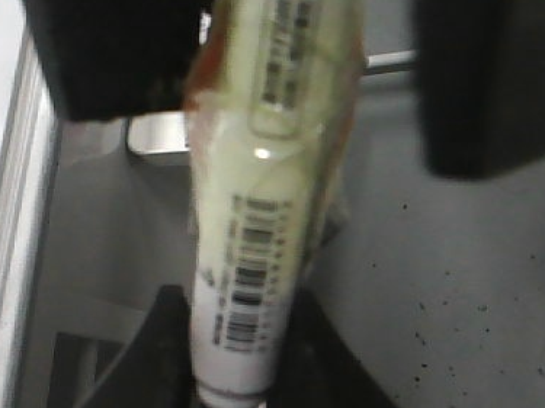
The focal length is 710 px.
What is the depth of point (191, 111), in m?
0.08
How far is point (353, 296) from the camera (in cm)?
106.6
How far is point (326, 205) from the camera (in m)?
0.09
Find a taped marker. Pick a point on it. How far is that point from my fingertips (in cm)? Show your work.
Where the fingertips would meet: at (233, 339), depth ≈ 11.6 cm
Taped marker: at (272, 180), depth ≈ 7.9 cm
Forward = object depth - fingertip depth = 7.9 - 11.6 = -3.7 cm
Right of the fingertips ≈ 0.4 cm
Down from the fingertips ≈ -2.8 cm
Distance = √(forward² + right² + down²) = √((-3.7)² + 0.4² + (-2.8)²) = 4.7 cm
